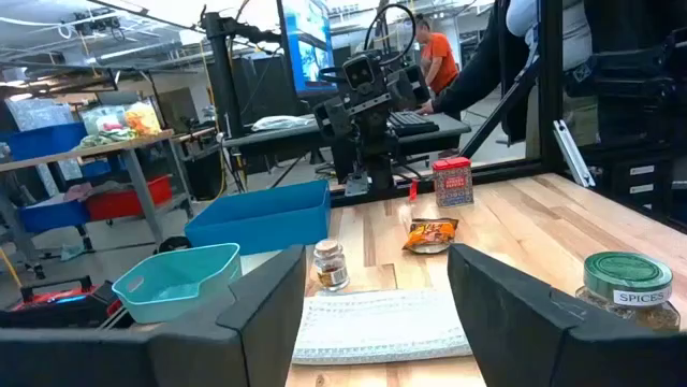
(1) Still short of the green-lidded jar at (628, 280) after the jaws advance 10 centimeters straight ahead? True or false?
Solution: False
(2) Is the gripper currently to the right of the green-lidded jar at (628, 280), so that it must move left? True or false?
Solution: False
(3) Work out whether, in its camera frame, the gripper shifts up or down to point straight at the green-lidded jar at (628, 280). Answer in a sentence.
Solution: Go down to aim at the green-lidded jar at (628, 280).
